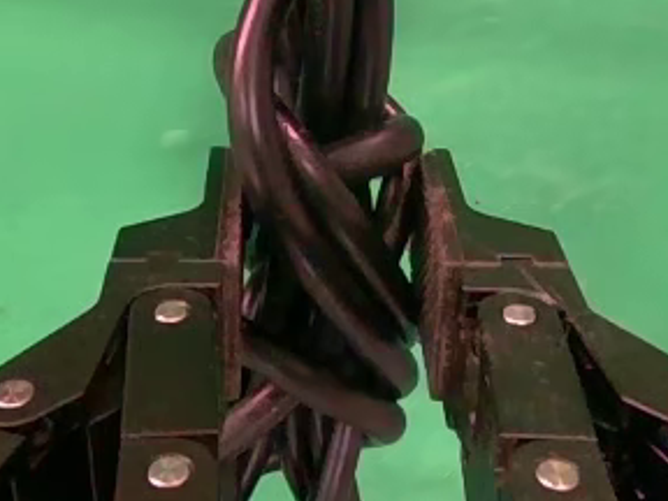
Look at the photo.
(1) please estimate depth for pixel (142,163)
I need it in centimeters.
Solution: 24.9 centimeters or so.
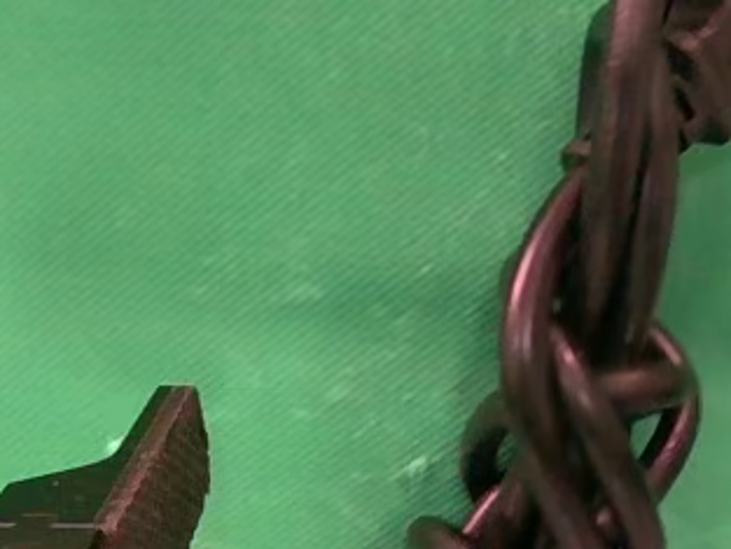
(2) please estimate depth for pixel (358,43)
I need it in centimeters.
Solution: 17.4 centimeters or so.
